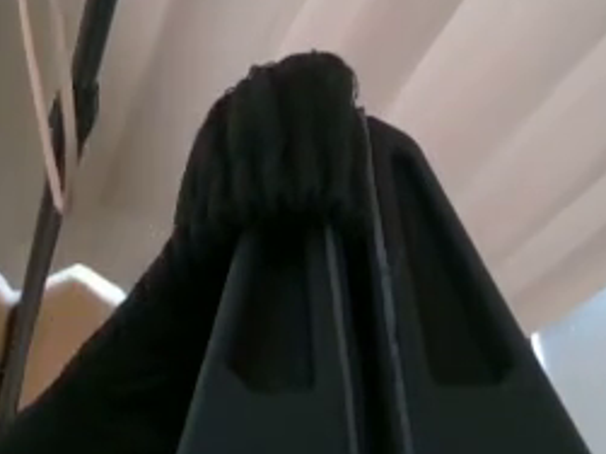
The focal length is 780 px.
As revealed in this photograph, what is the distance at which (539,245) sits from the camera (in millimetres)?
1256

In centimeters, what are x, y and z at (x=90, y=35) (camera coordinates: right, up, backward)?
(-14.0, 12.7, -51.1)

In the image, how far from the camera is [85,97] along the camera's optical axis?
1.841ft

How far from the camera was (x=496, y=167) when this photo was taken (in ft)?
3.521

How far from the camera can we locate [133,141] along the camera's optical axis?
1.055m

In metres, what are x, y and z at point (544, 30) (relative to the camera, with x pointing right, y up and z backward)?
(0.261, 0.213, -0.845)

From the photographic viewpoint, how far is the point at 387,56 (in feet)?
2.902

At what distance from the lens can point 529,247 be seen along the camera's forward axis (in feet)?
4.148

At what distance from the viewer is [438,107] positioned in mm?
954

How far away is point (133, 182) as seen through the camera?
3.702 ft

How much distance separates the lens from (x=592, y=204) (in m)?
1.147
